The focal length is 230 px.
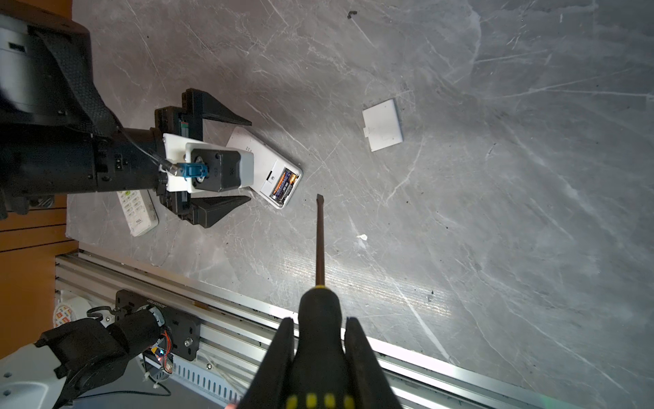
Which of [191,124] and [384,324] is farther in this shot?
[384,324]

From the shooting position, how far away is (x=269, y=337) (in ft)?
1.165

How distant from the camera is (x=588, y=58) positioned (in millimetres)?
224

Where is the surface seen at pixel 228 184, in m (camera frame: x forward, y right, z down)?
(0.191, -0.076, -0.011)

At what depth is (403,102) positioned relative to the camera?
27.8 centimetres

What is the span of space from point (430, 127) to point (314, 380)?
0.274 m

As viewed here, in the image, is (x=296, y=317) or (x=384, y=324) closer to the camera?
(x=384, y=324)

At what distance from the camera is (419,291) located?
0.919ft

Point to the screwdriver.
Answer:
(321, 241)

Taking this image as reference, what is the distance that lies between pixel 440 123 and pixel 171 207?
320 mm

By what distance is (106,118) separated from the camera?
185 mm

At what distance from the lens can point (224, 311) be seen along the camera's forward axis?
0.384 m

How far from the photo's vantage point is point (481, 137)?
10.00 inches

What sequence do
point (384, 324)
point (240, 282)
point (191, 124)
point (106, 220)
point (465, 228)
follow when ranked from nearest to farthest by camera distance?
point (191, 124) → point (465, 228) → point (384, 324) → point (240, 282) → point (106, 220)

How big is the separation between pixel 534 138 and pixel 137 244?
2.029 ft

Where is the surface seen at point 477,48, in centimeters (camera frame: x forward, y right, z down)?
(25.3, 17.4, -15.5)

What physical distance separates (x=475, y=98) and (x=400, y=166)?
104 millimetres

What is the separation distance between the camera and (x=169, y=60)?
1.281 ft
